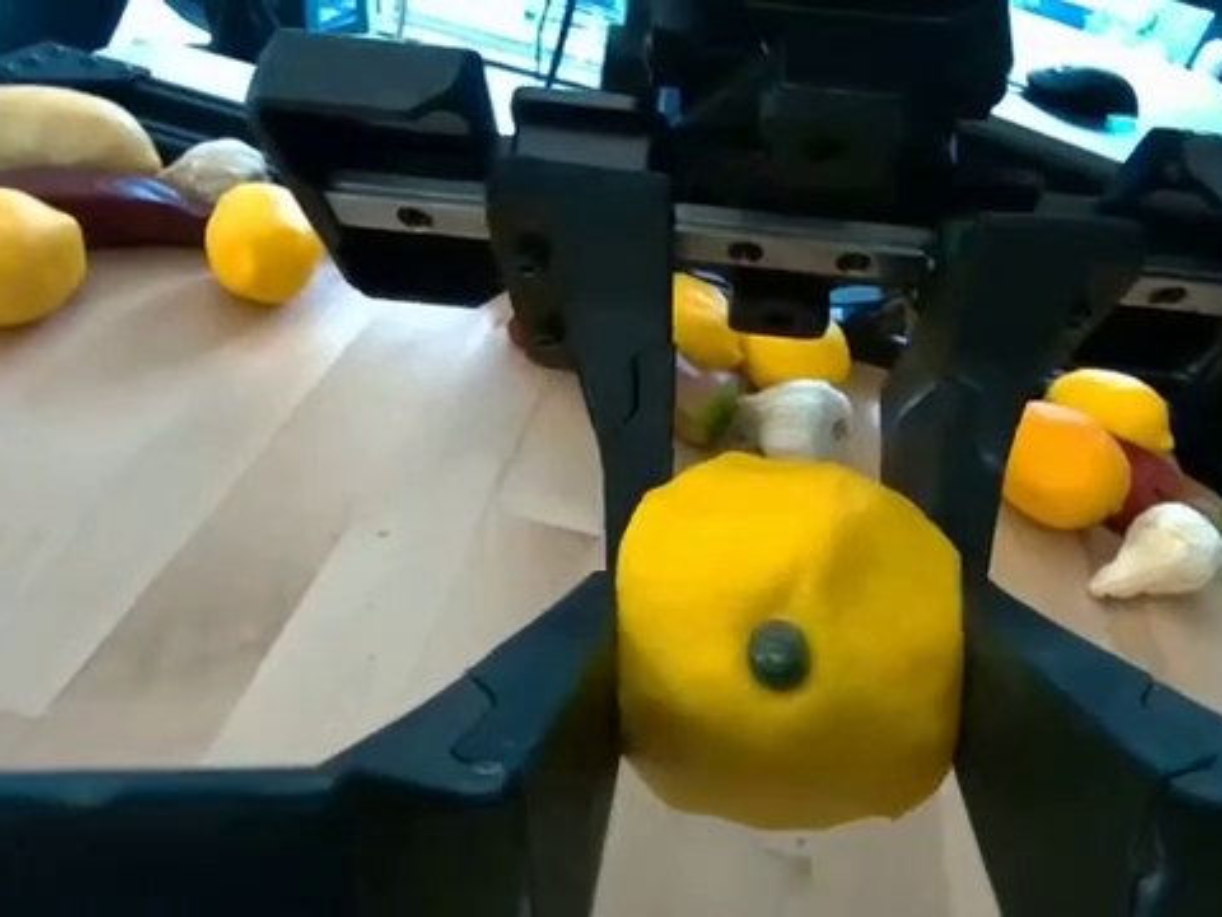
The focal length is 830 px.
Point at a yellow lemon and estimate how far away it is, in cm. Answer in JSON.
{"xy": [263, 245], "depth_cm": 38.1}
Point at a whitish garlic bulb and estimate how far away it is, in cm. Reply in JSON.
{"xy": [225, 164], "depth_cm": 42.1}
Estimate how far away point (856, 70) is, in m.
0.129
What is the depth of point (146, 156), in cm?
41.3
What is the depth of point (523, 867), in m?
0.055
